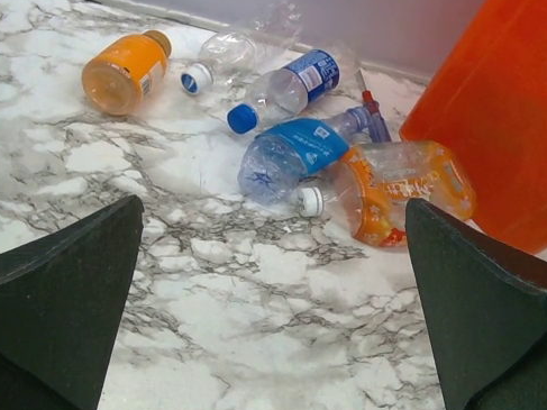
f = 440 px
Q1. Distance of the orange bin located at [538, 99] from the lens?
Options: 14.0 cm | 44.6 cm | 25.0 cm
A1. 44.6 cm

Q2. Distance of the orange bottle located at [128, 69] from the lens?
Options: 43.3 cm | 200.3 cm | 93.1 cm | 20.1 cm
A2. 43.3 cm

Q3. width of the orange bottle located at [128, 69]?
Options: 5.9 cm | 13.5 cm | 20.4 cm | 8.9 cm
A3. 5.9 cm

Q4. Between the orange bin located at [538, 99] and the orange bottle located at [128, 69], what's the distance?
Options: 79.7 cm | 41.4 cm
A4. 41.4 cm

